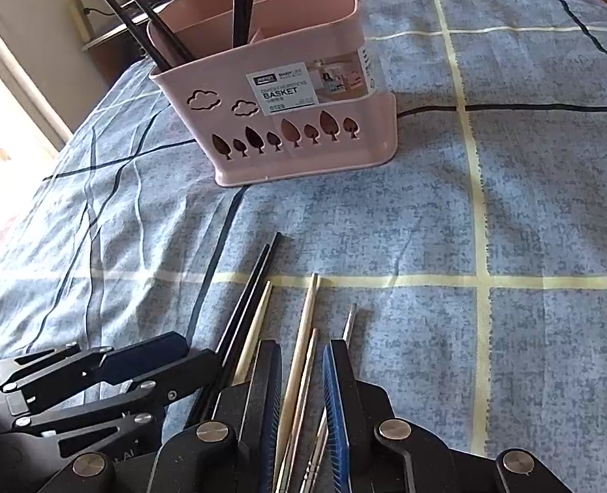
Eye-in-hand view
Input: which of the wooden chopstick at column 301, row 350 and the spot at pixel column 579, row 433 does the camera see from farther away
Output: wooden chopstick at column 301, row 350
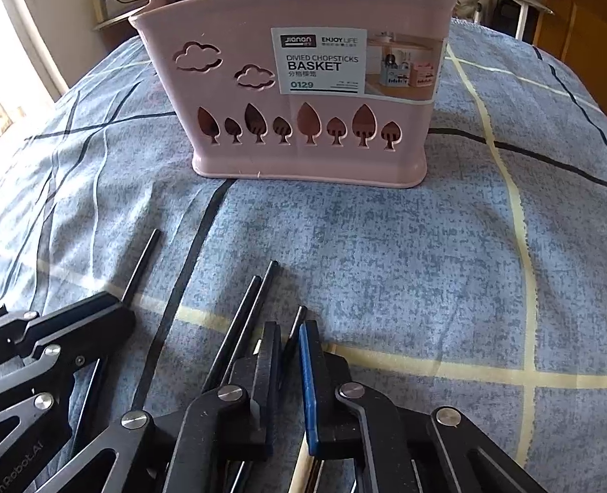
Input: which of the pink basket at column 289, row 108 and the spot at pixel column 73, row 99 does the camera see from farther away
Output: spot at pixel column 73, row 99
